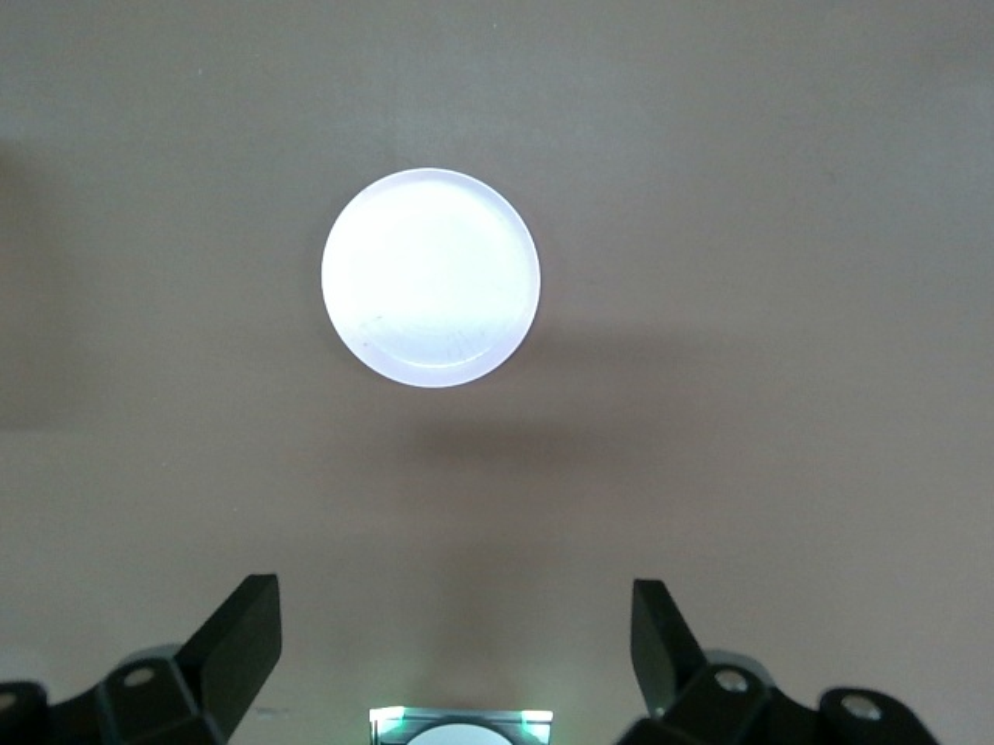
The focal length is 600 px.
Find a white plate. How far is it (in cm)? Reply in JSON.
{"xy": [429, 267], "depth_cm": 51.8}
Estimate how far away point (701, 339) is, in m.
0.542
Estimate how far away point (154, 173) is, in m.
0.503
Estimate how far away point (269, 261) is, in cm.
52.3
